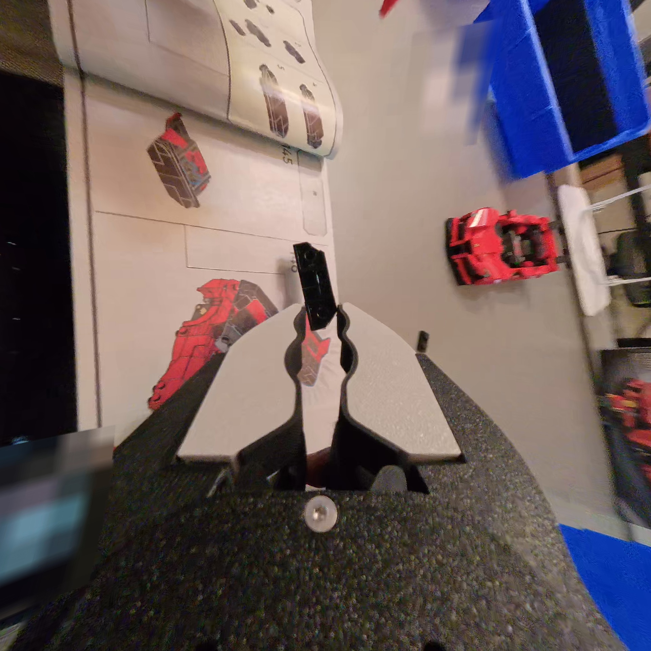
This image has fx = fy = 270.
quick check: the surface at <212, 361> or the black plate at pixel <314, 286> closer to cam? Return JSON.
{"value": "surface at <212, 361>"}

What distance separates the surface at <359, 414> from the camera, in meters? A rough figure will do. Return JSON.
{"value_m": 0.07}

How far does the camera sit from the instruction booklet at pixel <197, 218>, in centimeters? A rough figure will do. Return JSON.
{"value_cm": 13}

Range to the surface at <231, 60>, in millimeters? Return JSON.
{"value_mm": 127}

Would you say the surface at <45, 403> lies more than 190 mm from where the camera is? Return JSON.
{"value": false}

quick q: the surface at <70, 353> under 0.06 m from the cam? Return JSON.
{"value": false}

